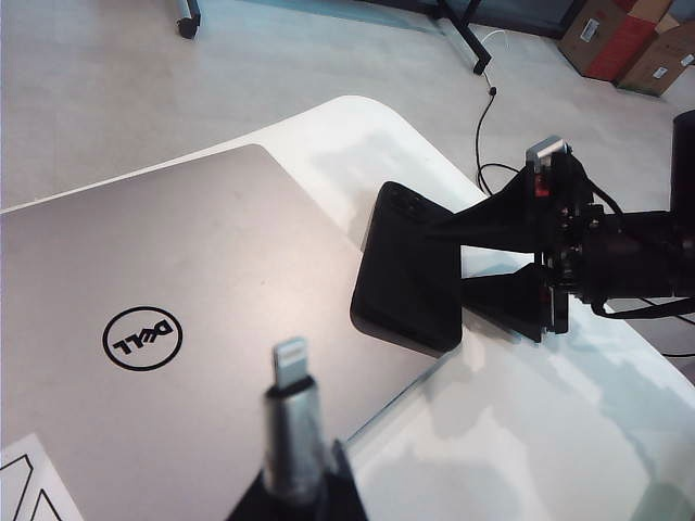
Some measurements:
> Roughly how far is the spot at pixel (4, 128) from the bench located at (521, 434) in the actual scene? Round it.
Somewhere around 138 cm.
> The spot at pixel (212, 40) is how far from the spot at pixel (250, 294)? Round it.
About 169 cm.
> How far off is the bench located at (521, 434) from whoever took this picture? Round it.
Roughly 34 cm from the viewpoint.
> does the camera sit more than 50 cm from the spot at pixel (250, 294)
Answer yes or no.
No.
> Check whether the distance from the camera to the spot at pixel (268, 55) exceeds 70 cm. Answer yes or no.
Yes.
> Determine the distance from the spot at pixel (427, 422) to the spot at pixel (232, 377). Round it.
About 13 cm apart.
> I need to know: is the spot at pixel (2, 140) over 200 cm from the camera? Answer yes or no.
No.
